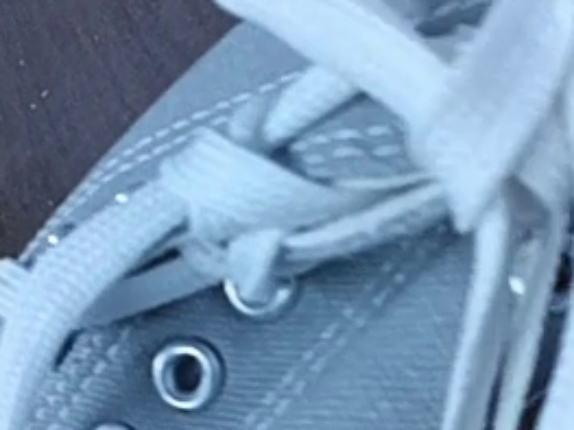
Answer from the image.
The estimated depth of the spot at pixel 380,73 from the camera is 6.1 centimetres.
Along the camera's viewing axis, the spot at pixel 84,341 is 8.7 centimetres out.
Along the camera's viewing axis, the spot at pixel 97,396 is 8.7 centimetres out.
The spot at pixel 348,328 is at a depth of 8.0 centimetres.
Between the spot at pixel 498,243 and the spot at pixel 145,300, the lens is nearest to the spot at pixel 498,243.
